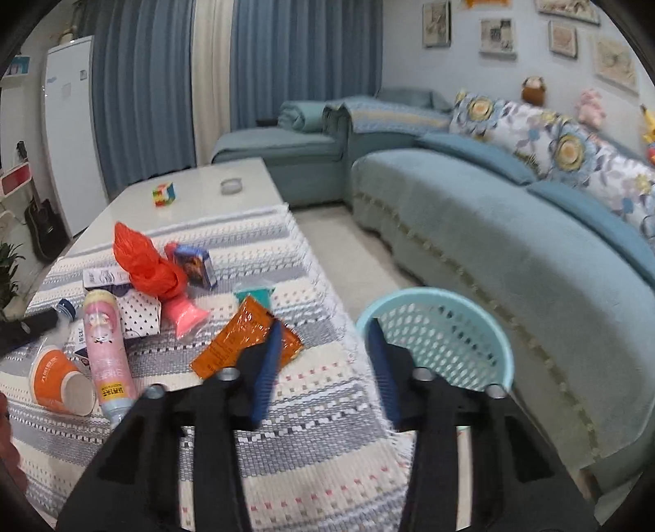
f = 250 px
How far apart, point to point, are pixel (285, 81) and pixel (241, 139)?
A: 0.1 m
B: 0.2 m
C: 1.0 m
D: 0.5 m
C

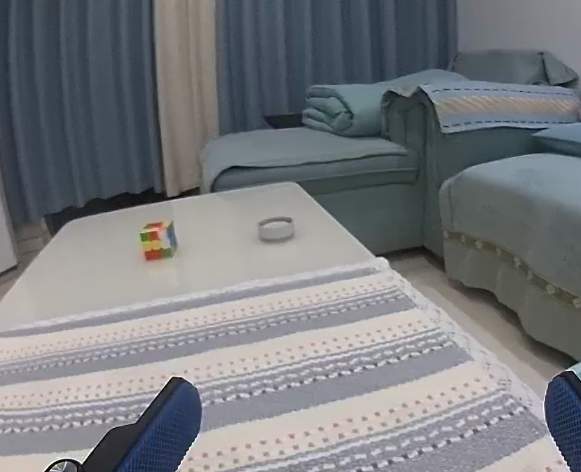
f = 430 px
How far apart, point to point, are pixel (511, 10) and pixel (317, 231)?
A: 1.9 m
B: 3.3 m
A

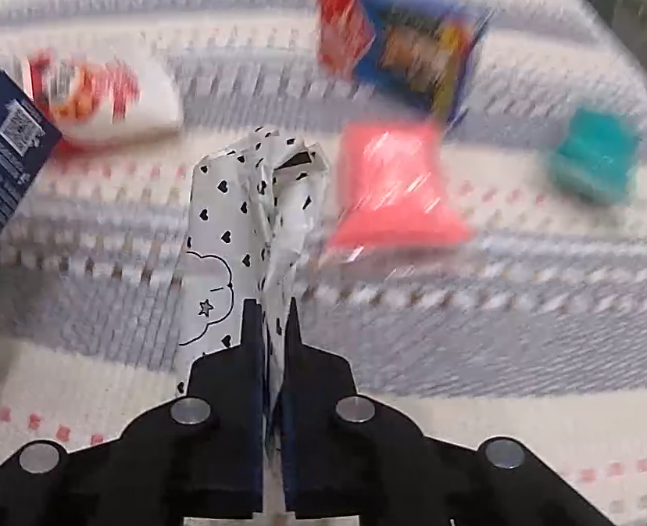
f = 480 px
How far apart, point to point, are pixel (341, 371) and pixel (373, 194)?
0.1 m

